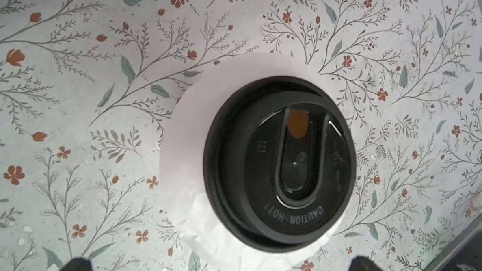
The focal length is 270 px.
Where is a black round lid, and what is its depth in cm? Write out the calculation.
Pixel: (279, 140)
Edge pixels: (208, 197), (349, 130)
Apparent size = √((349 - 208)² + (197 - 130)²) = 156 px
Actual size ≈ 8.2 cm
Distance from the camera = focal length · actual size / apparent size = 270 · 8.2 / 156 = 14.2 cm
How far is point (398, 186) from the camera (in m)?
0.394
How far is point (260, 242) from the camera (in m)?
0.144
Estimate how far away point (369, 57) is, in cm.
38.0
